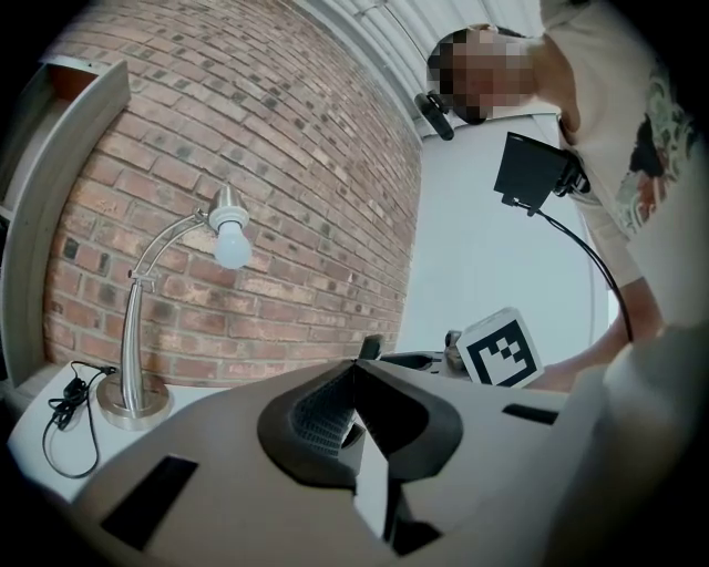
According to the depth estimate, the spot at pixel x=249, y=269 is 38.1 cm from the camera.
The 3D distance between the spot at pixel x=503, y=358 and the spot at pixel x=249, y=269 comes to 48.7 cm.
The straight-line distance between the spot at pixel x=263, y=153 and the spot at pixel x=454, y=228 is 107.0 cm.
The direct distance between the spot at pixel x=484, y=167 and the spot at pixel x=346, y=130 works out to 101.8 cm.
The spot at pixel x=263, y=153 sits 36.2 cm from the camera.
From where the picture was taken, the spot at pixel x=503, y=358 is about 10.6 cm away.
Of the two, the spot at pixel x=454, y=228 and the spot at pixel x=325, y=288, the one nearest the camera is the spot at pixel x=325, y=288.
